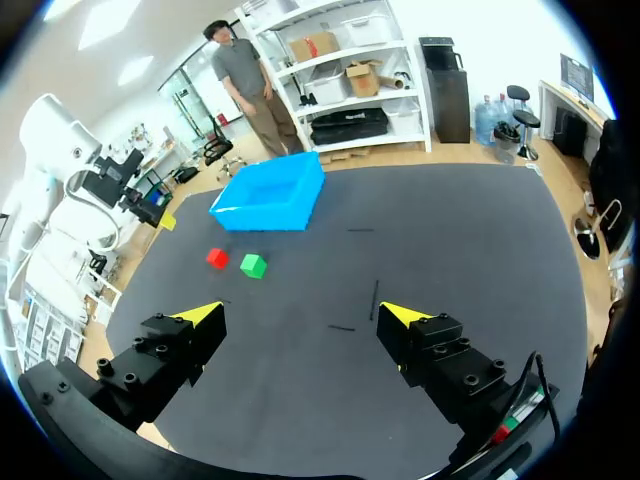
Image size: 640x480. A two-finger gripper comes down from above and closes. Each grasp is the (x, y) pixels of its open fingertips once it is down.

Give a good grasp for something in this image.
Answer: [[208, 274], [231, 246]]

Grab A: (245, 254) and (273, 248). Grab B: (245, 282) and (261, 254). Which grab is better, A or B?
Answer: B

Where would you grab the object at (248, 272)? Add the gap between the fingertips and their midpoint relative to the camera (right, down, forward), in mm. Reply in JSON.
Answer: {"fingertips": [[253, 287], [254, 253]], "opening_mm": 74, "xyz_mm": [-98, 65, 366]}

